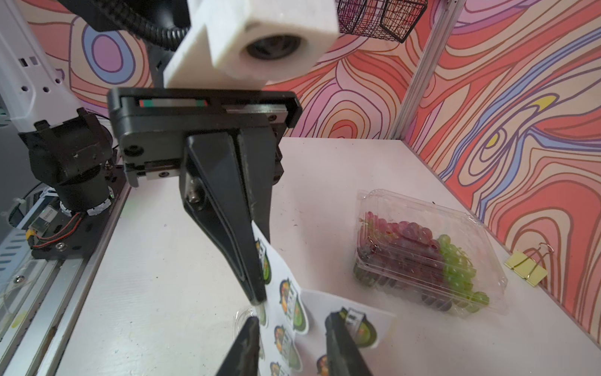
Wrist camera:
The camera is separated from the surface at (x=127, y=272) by 34cm.
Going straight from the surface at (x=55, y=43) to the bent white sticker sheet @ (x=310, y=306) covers 76cm.
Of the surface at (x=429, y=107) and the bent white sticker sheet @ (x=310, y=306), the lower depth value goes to the bent white sticker sheet @ (x=310, y=306).
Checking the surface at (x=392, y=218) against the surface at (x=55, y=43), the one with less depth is the surface at (x=392, y=218).
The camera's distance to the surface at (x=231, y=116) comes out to 13cm.
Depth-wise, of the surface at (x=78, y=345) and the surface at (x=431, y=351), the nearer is the surface at (x=78, y=345).
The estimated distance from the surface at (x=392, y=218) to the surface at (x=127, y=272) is 41cm.
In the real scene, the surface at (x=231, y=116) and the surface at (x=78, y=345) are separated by 32cm, point to point.
